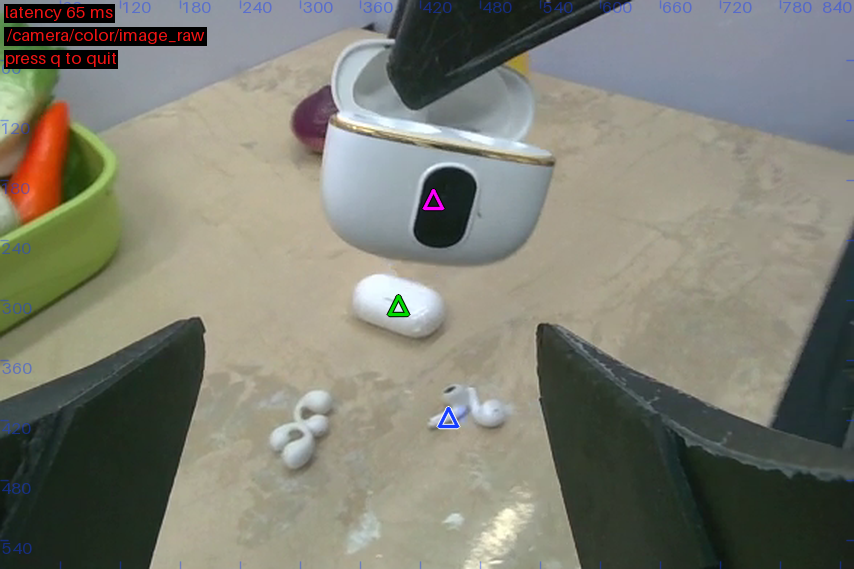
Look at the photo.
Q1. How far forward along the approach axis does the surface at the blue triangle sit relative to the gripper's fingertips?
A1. 2.7 in

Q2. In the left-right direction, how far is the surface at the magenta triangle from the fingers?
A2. 0.6 in right

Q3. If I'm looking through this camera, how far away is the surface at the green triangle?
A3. 15.1 in

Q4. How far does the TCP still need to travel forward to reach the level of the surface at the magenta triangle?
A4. 0.3 in

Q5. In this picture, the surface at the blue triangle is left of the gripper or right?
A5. right

